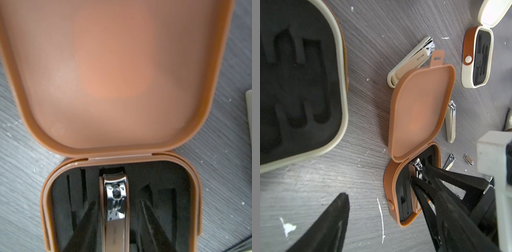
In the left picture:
Measured sideways from the fingers, the position of the brown case at pixel x=112, y=75 is 0.007 m left.
Straight-line range from the fingertips to the brown clipper at pixel x=115, y=207: 0.018 m.
The fingertips would come level with the brown case at pixel x=112, y=75 after a forward move of 0.016 m.
In the wrist view, the vertical jog that puts the tool tip in line with the brown case at pixel x=112, y=75 is 0.077 m up.
